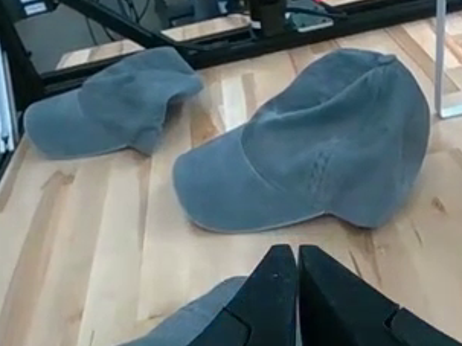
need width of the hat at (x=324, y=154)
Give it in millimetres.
I'd estimate 205 mm.
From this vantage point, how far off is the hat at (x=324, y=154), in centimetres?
40.6 cm, roughly.
